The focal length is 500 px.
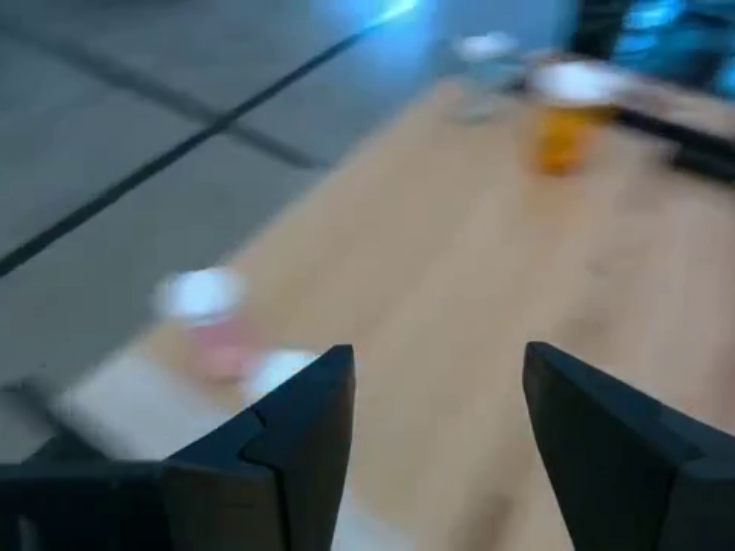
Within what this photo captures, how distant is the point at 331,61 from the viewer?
7.963ft

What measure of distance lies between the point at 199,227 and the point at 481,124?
148.3cm

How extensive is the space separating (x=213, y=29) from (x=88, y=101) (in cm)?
78.1

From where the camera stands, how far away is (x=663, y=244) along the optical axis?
508 millimetres

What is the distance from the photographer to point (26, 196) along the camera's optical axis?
1.867 metres

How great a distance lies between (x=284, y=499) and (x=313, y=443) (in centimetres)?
1.1

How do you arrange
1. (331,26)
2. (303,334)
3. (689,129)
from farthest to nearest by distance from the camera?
(331,26) → (689,129) → (303,334)

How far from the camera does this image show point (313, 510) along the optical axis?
0.073m

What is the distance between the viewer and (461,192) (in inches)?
13.67

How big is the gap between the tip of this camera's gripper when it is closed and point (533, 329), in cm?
18.2

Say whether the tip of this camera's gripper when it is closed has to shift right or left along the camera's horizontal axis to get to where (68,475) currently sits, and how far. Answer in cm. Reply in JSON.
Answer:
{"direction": "left", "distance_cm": 3.7}

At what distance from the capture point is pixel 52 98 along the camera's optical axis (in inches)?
89.74

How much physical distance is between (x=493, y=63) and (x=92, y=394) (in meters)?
0.339

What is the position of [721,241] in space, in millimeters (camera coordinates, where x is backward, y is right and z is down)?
(-507, 379, -37)

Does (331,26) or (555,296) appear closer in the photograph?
(555,296)

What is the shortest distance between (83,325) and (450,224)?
4.790 feet

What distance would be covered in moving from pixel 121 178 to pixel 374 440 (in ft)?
6.452

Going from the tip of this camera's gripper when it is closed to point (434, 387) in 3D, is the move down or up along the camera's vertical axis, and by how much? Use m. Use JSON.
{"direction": "down", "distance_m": 0.038}

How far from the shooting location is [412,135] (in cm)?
39.1

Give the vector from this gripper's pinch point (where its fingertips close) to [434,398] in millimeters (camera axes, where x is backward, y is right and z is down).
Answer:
(-141, 18, 43)

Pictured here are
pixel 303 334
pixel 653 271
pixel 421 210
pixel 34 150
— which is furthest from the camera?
pixel 34 150

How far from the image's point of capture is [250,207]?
177.9cm

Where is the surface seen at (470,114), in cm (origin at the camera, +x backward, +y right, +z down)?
(-40.2, 8.5, -13.2)

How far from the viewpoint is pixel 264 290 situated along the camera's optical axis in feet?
0.976

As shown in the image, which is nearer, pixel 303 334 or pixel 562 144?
pixel 303 334

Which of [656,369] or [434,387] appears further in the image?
[656,369]

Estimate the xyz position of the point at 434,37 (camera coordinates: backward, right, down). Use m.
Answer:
(-2.561, 0.348, -1.237)
